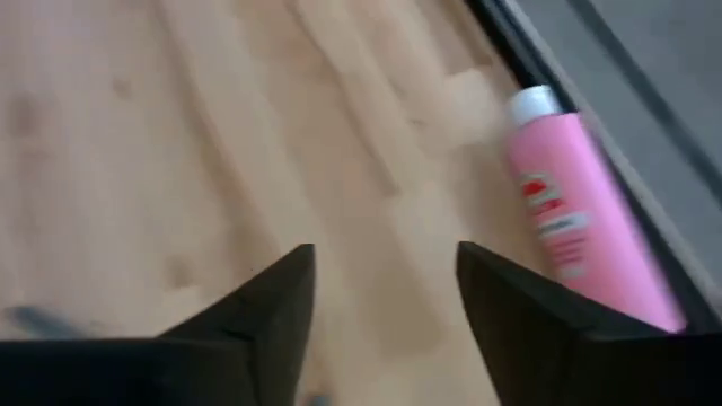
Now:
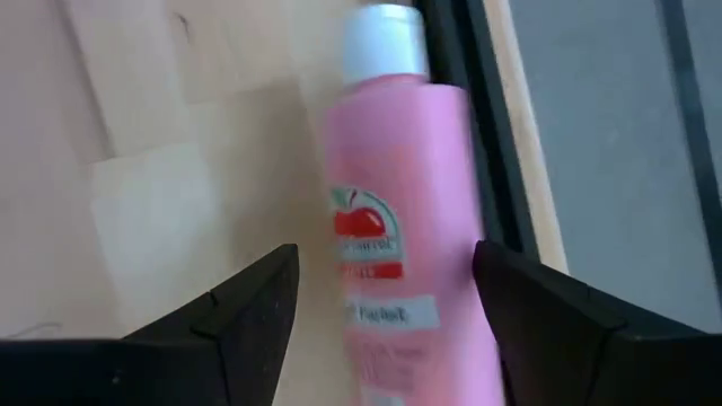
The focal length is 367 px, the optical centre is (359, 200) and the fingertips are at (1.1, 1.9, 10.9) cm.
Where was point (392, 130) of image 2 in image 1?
[551, 137]
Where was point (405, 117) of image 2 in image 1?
[556, 130]
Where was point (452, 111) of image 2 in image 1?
[577, 122]
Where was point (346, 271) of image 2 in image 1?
[532, 213]
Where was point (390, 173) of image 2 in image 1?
[554, 156]
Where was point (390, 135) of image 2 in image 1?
[551, 139]
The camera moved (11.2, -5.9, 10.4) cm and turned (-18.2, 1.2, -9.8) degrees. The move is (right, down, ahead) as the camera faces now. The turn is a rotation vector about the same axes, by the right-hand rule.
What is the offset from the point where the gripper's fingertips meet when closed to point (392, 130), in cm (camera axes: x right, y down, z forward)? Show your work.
Same point in image 1: (551, 137)
Lens distortion: small
Without the rotation = (551, 137) rotated by (18.2, -1.2, 9.8) degrees = (578, 46)
Shift in x = 578 - 392 = 186 px
Pixels from centre = 578 - 359 = 219 px
Depth = (focal length * move right - pixels from centre * move ahead) / shift = (367 * 11.2 - 219 * 10.4) / 186 = (4110.4 - 2277.6) / 186 = 1832.8 / 186 = 9.9 cm
Right of the camera = (x - centre x) * depth / focal length = (392 - 359) * 9.9 / 367 = 0.9 cm
Down from the camera = (y - centre y) * depth / focal length = (130 - 200) * 9.9 / 367 = -1.9 cm
Offset = (right, down, depth) - fingertips = (0.9, -1.9, 9.9) - (1.1, 1.9, 10.9) = (-0.2, -3.8, -1.0) cm
Between the fingers? no
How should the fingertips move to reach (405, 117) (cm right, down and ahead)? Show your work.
Same point in image 1: (556, 130)
Lens distortion: small
Without the rotation = (556, 130) rotated by (18.2, -1.2, 9.8) degrees = (586, 39)
Shift in x = 586 - 405 = 181 px
Pixels from centre = 586 - 359 = 227 px
Depth = (focal length * move right - pixels from centre * move ahead) / shift = (367 * 11.2 - 227 * 10.4) / 181 = (4110.4 - 2360.8) / 181 = 1749.6 / 181 = 9.7 cm
Right of the camera = (x - centre x) * depth / focal length = (405 - 359) * 9.7 / 367 = 1.2 cm
Down from the camera = (y - centre y) * depth / focal length = (117 - 200) * 9.7 / 367 = -2.2 cm
Offset = (right, down, depth) - fingertips = (1.2, -2.2, 9.7) - (1.1, 1.9, 10.9) = (0.1, -4.1, -1.2) cm
Between the fingers? no
